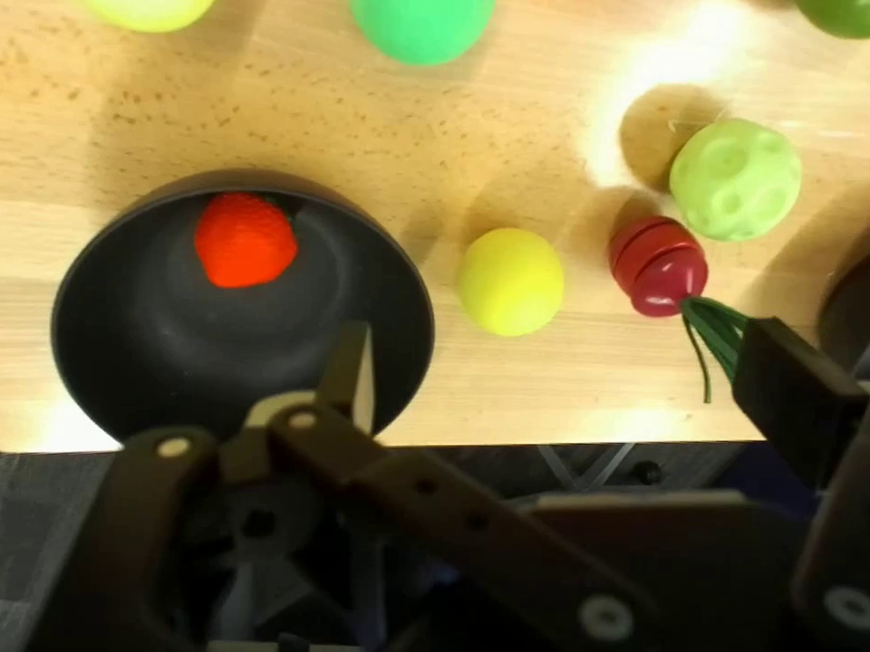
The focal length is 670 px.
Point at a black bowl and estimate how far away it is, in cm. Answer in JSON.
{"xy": [175, 347], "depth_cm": 36.2}
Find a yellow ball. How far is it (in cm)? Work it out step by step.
Position in the image: (513, 268)
Endpoints: (511, 228), (511, 335)
Size in the image = 335 - 228 = 107 px
True size: about 5.7 cm
Distance from the camera = focal length * true size / size in the image = 670 * 5.7 / 107 = 35.7 cm
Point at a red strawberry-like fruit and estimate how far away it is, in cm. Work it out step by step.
Position in the image: (247, 245)
Endpoints: (197, 250), (291, 226)
Size in the image = sqrt((291 - 197)^2 + (250 - 226)^2) = 97 px
True size: about 4.3 cm
Distance from the camera = focal length * true size / size in the image = 670 * 4.3 / 97 = 29.7 cm
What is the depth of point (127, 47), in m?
0.28
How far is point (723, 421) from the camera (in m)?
0.54
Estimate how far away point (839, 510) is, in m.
0.08
